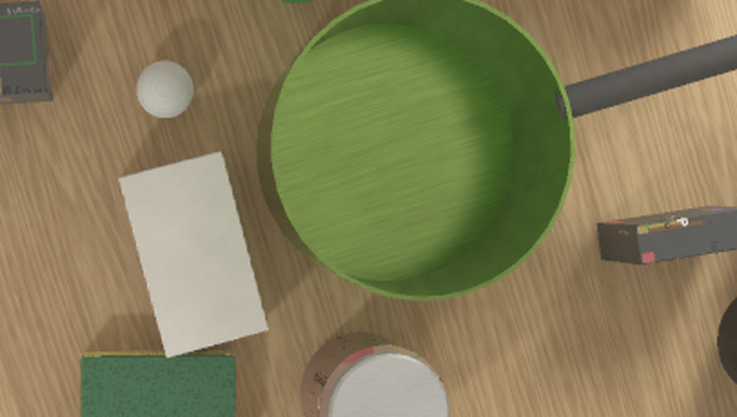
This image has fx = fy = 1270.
depth at the ball at pixel (x=164, y=89) (centimetres)	87
point (x=663, y=229) depth (from camera) (centimetres)	90
point (x=543, y=115) distance from the ball at pixel (x=164, y=89) (centimetres)	26
lens-to-jar at pixel (x=374, y=403) distance (centimetres)	82
camera range to the pot at pixel (x=447, y=138) (centimetres)	95
lens-to-point (x=465, y=115) distance (centimetres)	95
point-to-point distance the pot at pixel (x=447, y=138)–the jar at pixel (x=374, y=403) (centimetres)	22
